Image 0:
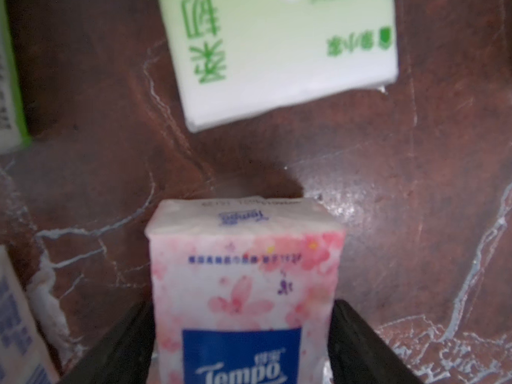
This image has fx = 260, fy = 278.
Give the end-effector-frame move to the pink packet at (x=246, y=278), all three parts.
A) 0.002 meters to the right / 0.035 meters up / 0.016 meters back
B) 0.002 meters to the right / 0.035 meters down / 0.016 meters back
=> A) 0.002 meters to the right / 0.035 meters up / 0.016 meters back
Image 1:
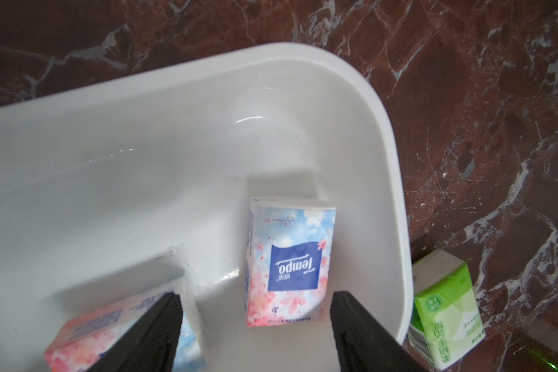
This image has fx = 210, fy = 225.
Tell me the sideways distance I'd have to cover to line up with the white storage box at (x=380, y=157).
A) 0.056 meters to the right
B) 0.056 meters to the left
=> A) 0.056 meters to the right
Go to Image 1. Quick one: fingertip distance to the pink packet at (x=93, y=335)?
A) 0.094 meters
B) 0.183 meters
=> A) 0.094 meters
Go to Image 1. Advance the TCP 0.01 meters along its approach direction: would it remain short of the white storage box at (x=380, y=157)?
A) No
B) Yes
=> B) Yes
